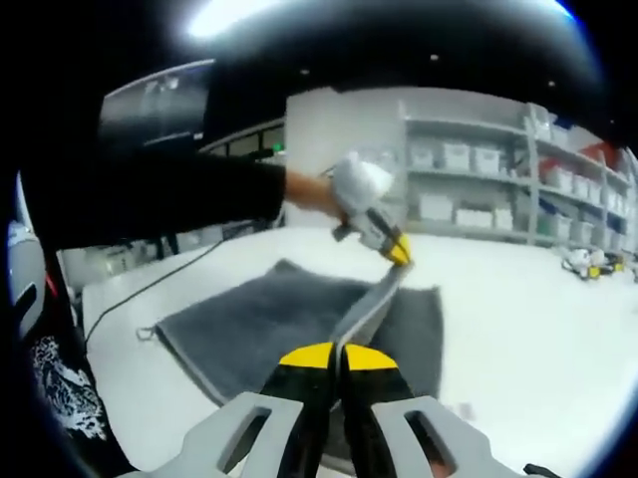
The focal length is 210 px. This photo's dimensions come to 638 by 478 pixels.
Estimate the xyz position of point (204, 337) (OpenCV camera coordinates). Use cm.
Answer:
(-16.5, 11.5, 21.9)

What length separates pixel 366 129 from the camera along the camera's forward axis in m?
2.51

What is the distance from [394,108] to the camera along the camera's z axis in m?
2.31

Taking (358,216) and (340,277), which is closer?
(358,216)

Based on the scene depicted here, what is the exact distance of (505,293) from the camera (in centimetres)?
33.5

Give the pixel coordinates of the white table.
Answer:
[518,329]

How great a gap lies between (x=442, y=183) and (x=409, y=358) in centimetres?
264.7

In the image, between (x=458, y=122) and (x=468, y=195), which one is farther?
(x=468, y=195)

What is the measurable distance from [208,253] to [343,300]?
60.1cm

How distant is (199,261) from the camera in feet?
1.94

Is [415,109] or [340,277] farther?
[415,109]

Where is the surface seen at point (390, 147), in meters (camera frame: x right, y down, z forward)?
(0.753, -1.314, 2.479)

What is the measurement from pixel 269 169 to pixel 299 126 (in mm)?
2978

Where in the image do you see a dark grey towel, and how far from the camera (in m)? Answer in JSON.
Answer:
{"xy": [249, 319], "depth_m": 0.281}

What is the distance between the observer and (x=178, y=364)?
175 millimetres

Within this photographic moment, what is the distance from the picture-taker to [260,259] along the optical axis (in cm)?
61.4

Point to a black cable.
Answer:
(151,285)

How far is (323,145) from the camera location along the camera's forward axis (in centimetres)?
272.6

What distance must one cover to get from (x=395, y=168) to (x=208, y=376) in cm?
280.1

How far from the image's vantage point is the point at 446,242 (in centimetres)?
83.2
